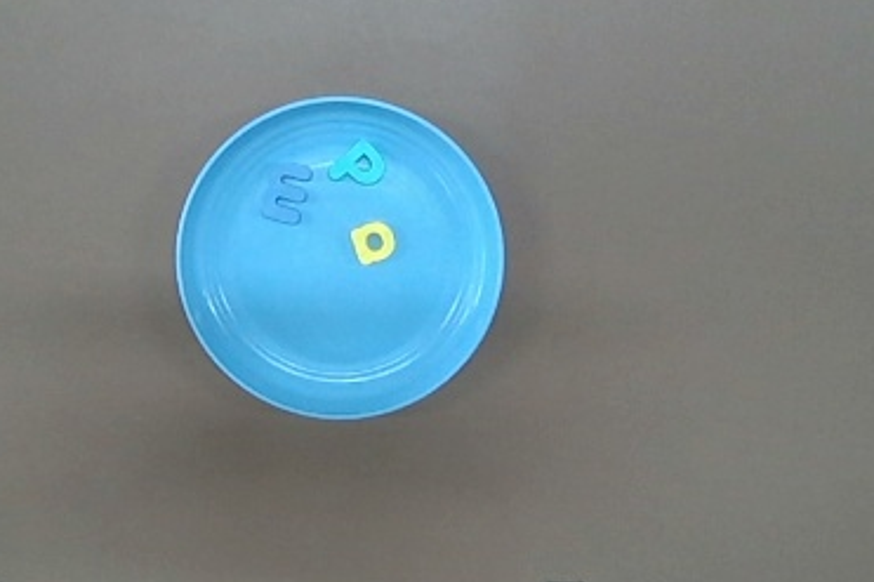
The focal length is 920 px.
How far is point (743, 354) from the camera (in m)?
0.583
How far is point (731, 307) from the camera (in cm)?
57.8
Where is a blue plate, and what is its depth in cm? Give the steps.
Location: (340, 248)
Edge pixels: (177, 258), (502, 258)
Span in the image = 502 − 177 = 325 px
Physical span ≈ 19.5 cm
Distance from the camera = focal length × physical span / span in the image = 920 × 19.5 / 325 = 55.2 cm
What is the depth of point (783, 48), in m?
0.550
